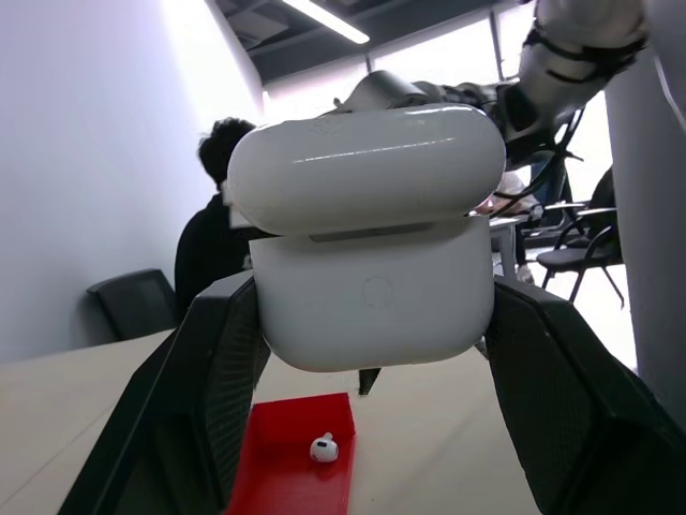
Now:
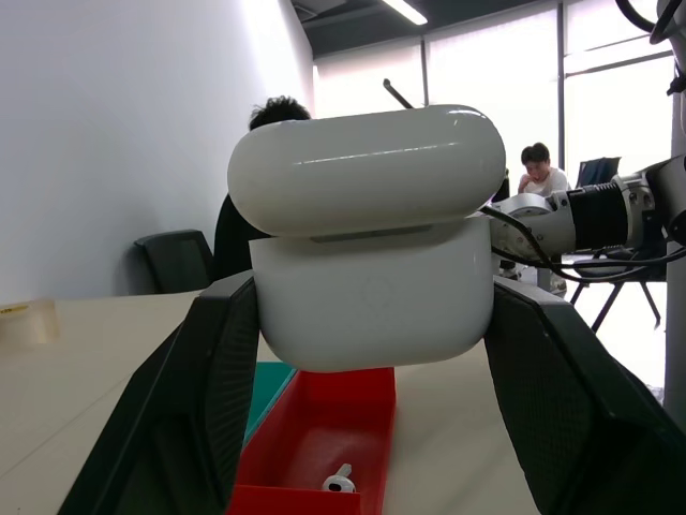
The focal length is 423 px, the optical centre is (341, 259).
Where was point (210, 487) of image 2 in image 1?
on the gripper
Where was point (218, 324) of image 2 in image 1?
on the gripper
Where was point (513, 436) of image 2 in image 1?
on the gripper
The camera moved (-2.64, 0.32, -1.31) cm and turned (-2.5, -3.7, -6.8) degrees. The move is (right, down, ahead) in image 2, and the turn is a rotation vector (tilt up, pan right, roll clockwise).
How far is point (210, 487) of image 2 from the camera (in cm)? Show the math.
Match in image 1: it moves with the camera, so can't triangulate
Depth ~ 6.7 cm
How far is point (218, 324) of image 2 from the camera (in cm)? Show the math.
Match in image 1: it moves with the camera, so can't triangulate
Depth ~ 7.1 cm
